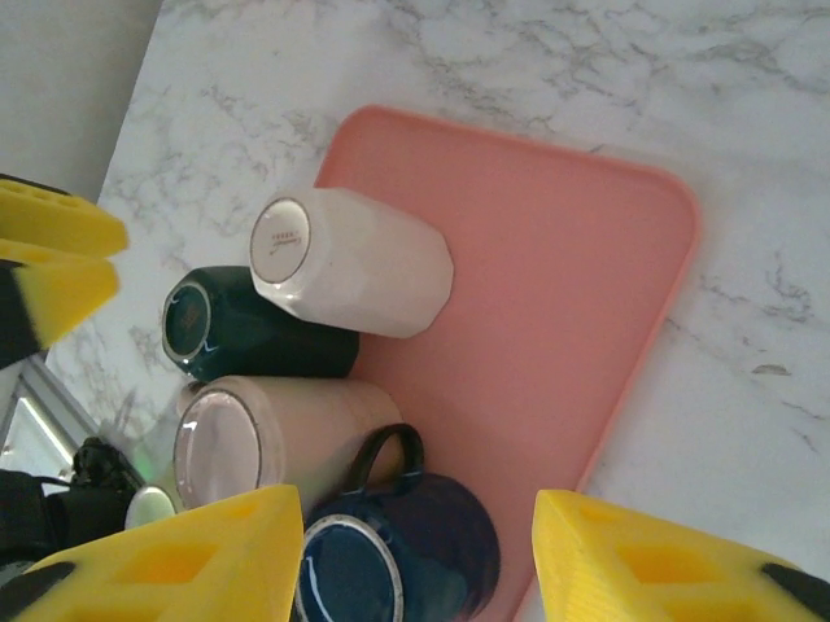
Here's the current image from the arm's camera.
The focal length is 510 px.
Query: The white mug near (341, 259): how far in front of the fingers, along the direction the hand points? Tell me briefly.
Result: 6.9 inches along the approach axis.
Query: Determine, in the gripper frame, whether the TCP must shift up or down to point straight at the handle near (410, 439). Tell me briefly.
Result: The gripper should go down.
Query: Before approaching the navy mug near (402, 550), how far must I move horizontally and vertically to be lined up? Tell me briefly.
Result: Go 0.3 inches to the left and 5.0 inches down.
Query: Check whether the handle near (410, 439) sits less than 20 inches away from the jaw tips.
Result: yes
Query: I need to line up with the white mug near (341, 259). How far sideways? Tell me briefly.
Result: Around 1.5 inches to the left.
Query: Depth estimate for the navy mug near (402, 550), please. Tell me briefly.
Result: It's 9.3 inches away.
